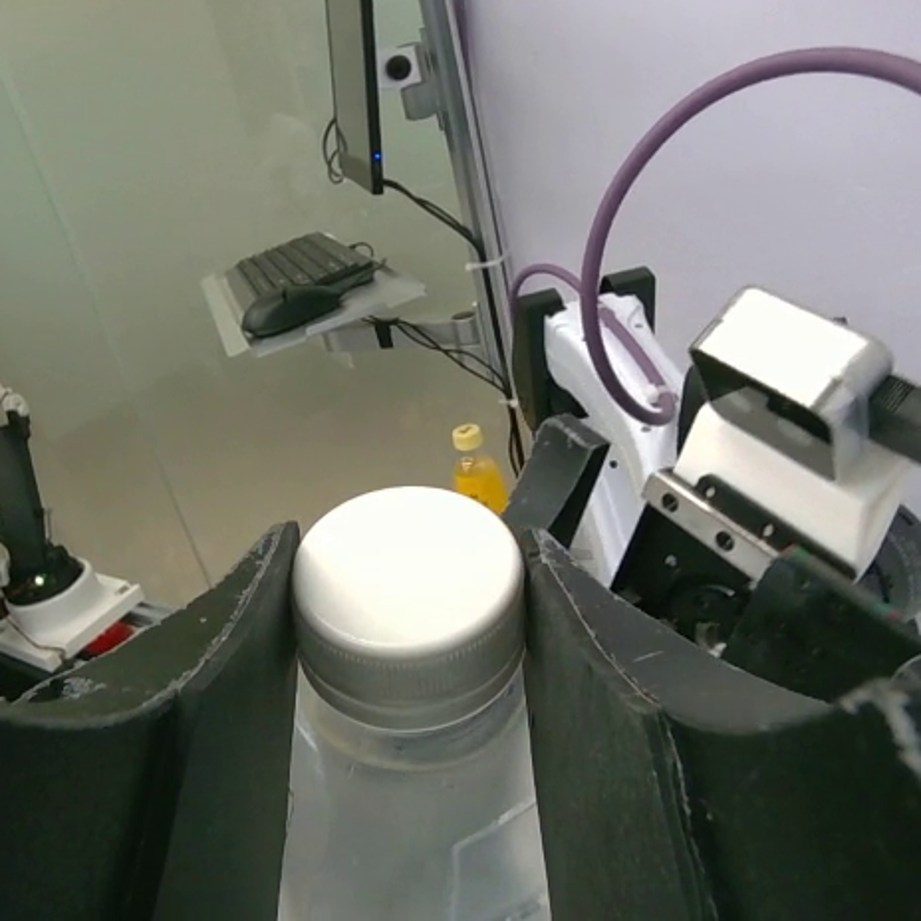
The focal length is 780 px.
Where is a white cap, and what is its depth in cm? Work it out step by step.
Position in the image: (409, 572)
Opposite edges: (405, 488), (412, 729)
Size in the image = √((412 - 405)² + (729 - 488)²) = 241 px
Physical size ≈ 4.2 cm
Distance = focal length × physical size / size in the image = 780 × 4.2 / 241 = 13.6 cm
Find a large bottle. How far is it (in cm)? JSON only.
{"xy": [415, 826], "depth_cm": 14.6}
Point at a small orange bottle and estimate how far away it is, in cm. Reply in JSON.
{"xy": [477, 475], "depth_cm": 82.0}
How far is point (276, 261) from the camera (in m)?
0.973
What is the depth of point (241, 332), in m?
0.748
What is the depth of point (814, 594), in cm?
20.4
